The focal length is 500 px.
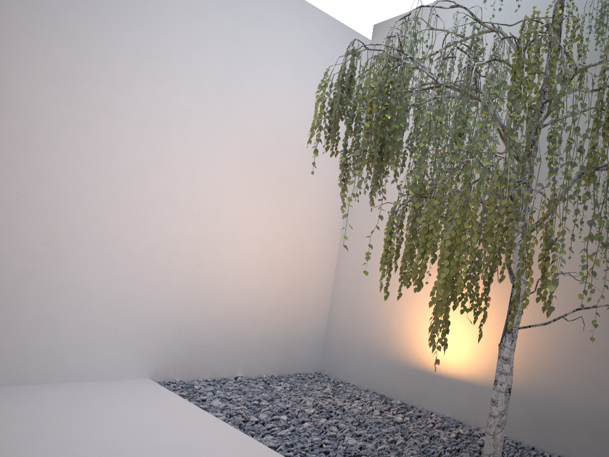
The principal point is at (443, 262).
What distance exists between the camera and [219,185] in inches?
152

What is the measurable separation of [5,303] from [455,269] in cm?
294

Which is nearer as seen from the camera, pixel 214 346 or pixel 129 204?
pixel 129 204

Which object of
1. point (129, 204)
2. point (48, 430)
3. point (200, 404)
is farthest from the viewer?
point (129, 204)

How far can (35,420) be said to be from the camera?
97.9 inches

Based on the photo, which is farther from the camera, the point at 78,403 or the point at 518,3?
the point at 518,3

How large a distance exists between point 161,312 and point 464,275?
9.53ft

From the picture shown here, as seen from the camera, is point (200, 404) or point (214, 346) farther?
point (214, 346)

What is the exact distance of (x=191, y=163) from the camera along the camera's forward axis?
370cm

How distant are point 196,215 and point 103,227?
0.61m

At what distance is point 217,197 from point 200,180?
0.18m

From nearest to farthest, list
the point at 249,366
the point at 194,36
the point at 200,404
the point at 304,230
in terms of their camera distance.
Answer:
the point at 200,404 < the point at 194,36 < the point at 249,366 < the point at 304,230

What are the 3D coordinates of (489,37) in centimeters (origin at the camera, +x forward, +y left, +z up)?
(390, -31, 175)

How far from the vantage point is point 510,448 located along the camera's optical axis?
122 inches

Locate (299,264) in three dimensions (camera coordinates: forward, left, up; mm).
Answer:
(4455, 1299, -19)

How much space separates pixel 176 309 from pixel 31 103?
1.56 metres

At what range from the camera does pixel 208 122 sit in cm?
377

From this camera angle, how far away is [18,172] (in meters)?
2.96

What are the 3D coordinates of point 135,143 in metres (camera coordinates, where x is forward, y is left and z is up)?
(3.41, 2.13, 0.81)

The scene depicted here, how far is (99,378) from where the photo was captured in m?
3.35

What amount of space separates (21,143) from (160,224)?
2.92ft

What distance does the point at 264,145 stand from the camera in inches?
162

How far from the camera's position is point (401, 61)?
250 centimetres
